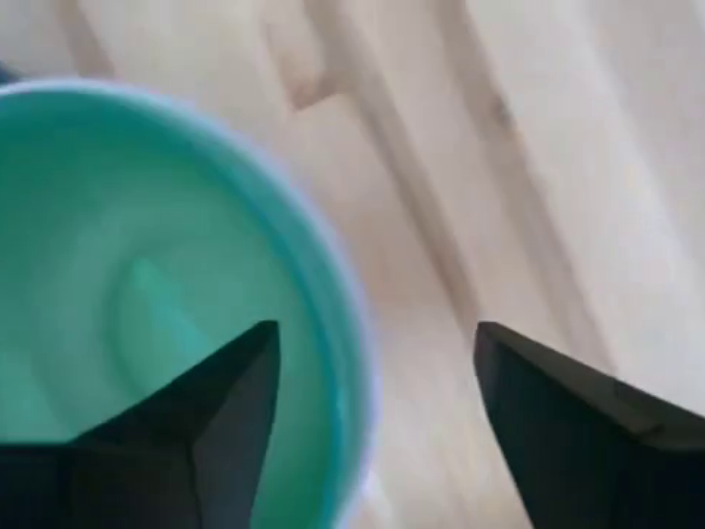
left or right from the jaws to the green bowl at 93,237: left
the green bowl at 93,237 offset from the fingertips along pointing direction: 3in
